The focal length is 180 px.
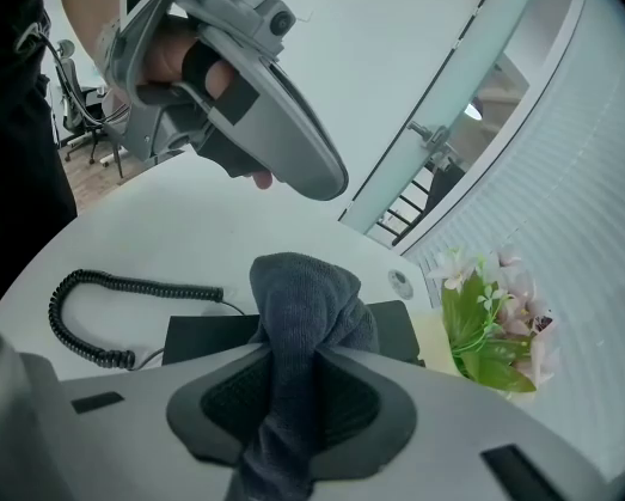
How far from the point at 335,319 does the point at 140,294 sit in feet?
0.586

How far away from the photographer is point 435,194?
122.9 centimetres

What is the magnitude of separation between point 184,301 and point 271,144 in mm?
161

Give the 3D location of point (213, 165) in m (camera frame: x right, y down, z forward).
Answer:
(-0.195, -0.172, 0.309)

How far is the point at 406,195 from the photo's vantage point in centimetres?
151.7

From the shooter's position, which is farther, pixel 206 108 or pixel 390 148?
pixel 390 148

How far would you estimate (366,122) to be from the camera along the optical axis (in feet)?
3.574

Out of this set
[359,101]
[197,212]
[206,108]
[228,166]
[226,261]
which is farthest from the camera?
[359,101]

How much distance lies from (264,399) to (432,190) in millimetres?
1640

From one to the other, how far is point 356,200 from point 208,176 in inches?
52.73

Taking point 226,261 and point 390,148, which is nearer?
point 226,261

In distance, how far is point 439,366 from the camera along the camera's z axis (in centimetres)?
16.7

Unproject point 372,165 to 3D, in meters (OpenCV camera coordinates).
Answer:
(0.469, -0.651, 1.302)

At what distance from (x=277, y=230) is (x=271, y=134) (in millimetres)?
205

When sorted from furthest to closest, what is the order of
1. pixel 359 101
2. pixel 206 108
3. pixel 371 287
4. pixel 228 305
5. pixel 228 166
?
pixel 359 101 > pixel 371 287 > pixel 228 305 > pixel 228 166 > pixel 206 108

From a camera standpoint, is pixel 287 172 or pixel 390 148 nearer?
pixel 287 172

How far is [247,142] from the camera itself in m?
0.075

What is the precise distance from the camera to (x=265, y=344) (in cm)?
9.7

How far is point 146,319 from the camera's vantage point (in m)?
0.117

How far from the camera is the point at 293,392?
0.281 feet

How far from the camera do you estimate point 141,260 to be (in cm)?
14.4

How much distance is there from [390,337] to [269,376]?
0.282ft

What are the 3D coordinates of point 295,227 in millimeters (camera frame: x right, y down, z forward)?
(-27, -38, 296)
